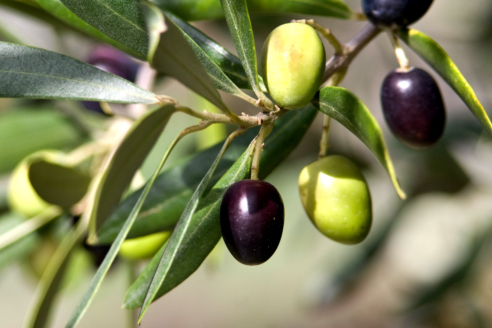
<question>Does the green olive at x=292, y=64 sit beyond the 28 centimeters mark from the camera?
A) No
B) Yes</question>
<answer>A) No</answer>
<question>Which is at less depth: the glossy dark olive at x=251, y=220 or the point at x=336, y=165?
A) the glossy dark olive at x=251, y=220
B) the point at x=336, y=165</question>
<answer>A) the glossy dark olive at x=251, y=220</answer>
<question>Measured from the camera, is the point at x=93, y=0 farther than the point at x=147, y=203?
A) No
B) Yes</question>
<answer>A) No</answer>
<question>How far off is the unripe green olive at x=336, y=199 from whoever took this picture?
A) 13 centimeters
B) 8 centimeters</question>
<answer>A) 13 centimeters</answer>
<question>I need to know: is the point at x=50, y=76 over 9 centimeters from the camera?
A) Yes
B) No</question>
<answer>A) Yes</answer>
